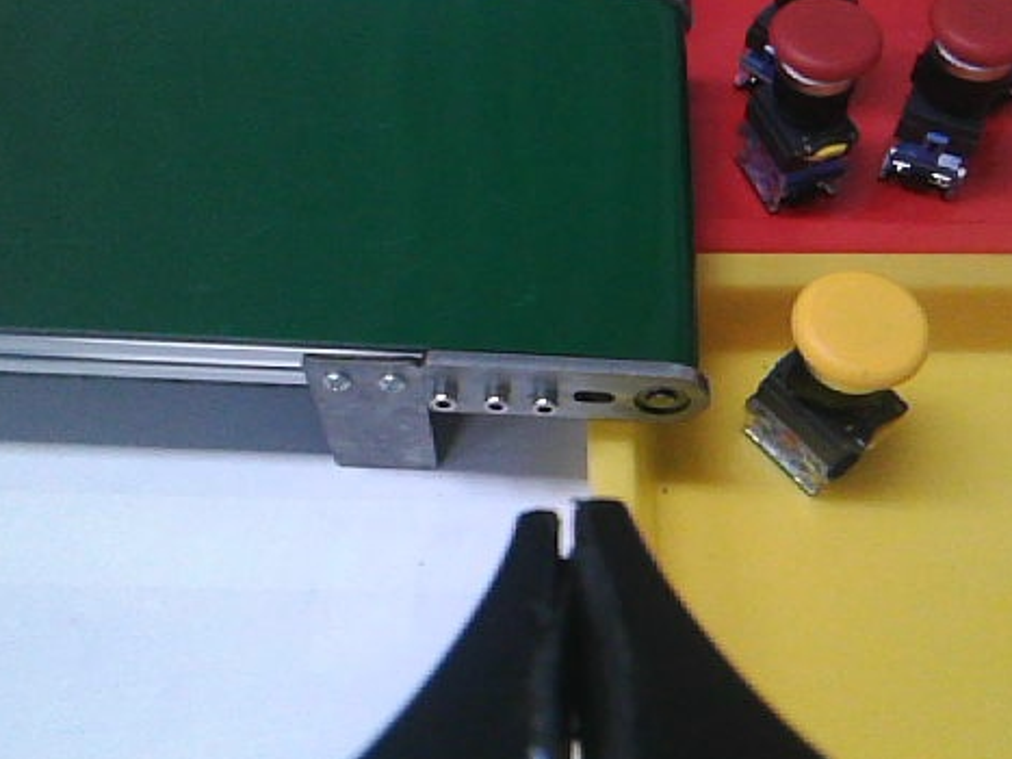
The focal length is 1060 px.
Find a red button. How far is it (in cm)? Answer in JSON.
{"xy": [826, 40], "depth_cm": 35.7}
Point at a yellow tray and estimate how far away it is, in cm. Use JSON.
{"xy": [889, 610], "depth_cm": 32.7}
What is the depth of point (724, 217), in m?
0.41
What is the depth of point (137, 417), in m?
0.36
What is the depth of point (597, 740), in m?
0.09
